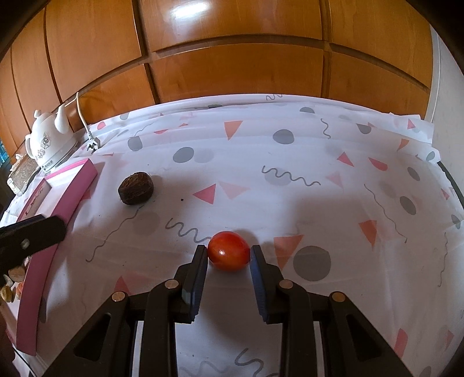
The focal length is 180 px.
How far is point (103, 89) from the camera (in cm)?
31.6
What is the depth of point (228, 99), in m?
0.32
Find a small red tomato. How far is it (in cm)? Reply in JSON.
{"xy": [228, 250], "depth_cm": 11.7}
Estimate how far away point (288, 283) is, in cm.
7.9
